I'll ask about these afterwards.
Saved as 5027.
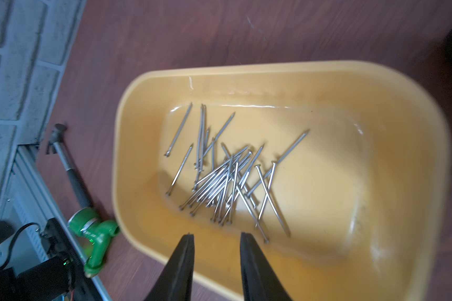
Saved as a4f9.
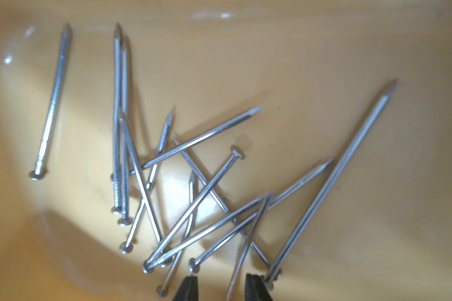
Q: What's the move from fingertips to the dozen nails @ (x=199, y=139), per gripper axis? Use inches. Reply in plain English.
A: To get to the dozen nails @ (x=199, y=139): 0.4 inches to the left, 2.3 inches up and 0.7 inches forward.
